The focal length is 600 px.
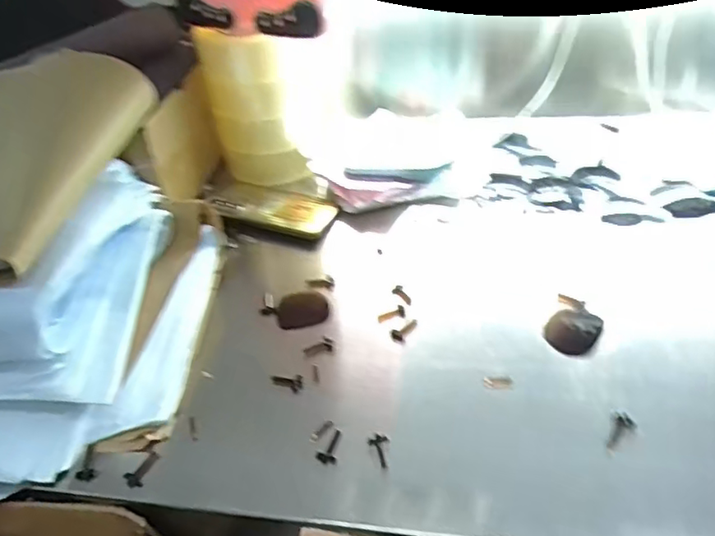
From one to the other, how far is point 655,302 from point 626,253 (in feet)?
0.236

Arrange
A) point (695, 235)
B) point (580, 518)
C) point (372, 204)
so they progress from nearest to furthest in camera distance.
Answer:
point (580, 518), point (695, 235), point (372, 204)

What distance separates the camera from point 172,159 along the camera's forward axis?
672mm

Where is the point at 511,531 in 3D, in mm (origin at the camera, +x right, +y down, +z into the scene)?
(107, 183, 416)

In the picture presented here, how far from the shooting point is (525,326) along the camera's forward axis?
0.543m

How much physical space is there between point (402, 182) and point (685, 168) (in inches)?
13.09

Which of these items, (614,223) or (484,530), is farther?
(614,223)

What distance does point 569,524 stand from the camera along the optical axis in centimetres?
41.2

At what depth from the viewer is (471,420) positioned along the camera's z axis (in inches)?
18.87

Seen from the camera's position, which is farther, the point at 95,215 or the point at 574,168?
the point at 574,168

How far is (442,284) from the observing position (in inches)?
23.42

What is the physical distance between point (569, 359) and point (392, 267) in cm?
19.9

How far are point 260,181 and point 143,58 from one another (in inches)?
13.40

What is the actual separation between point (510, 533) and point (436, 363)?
0.151 meters

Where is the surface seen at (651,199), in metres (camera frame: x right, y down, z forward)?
(0.325, -0.076, 0.662)

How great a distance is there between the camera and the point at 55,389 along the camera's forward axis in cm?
46.6

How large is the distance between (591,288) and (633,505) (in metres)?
0.217

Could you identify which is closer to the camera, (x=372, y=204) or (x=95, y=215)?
(x=95, y=215)

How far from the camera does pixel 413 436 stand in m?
0.470

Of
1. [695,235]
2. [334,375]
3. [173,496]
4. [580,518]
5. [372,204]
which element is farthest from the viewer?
[372,204]

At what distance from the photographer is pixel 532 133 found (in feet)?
2.631

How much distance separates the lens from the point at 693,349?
1.676ft

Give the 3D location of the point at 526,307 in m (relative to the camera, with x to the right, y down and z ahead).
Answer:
(0.159, 0.038, 0.564)
